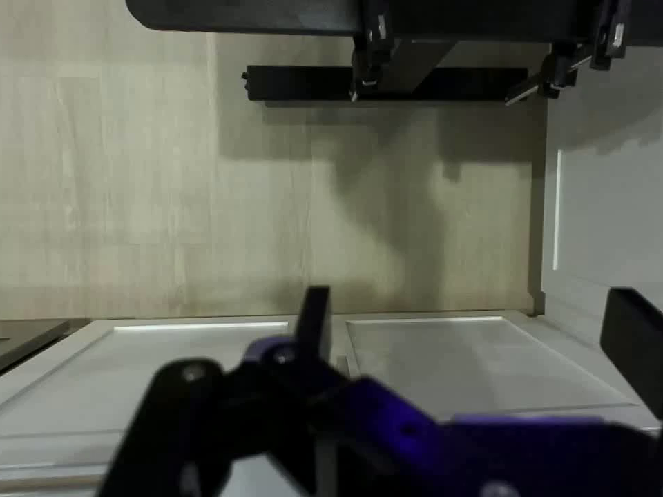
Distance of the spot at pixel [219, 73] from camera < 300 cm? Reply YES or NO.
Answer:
YES
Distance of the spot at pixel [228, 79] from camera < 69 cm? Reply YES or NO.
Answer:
NO
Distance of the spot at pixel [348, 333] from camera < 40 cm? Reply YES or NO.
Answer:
NO
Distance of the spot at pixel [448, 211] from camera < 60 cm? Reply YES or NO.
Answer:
NO
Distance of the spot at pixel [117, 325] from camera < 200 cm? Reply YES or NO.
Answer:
YES
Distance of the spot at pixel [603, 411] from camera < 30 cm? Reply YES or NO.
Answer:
NO
